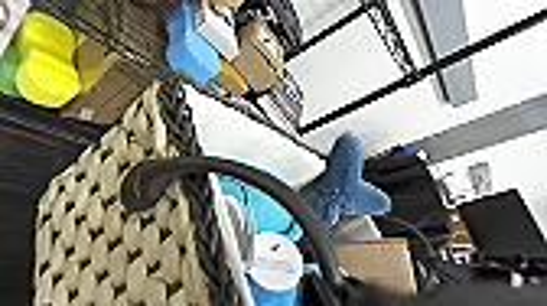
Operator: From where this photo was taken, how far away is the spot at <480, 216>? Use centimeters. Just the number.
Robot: 195
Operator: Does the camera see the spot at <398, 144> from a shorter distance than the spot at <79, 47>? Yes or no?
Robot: No.
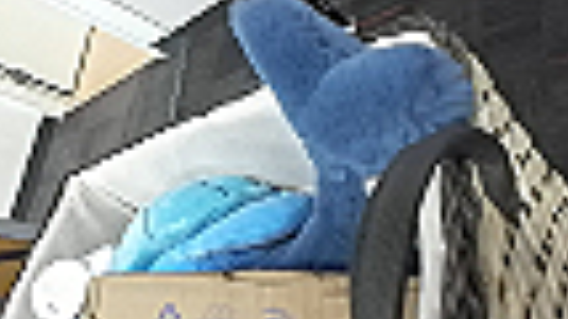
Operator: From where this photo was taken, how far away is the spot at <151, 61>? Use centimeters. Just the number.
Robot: 239
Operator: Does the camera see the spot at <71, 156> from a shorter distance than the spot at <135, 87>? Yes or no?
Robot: No.
